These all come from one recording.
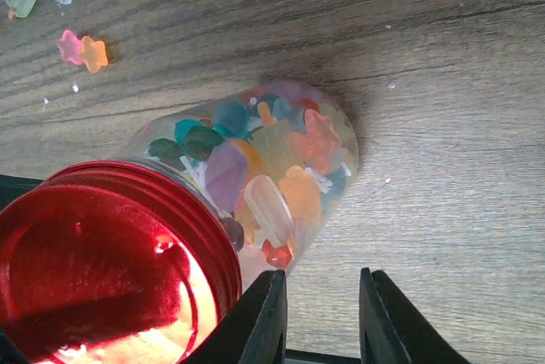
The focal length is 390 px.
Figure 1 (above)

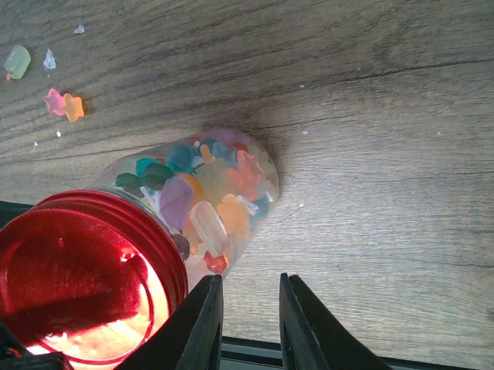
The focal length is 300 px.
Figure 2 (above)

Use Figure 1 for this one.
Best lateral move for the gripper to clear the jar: right.
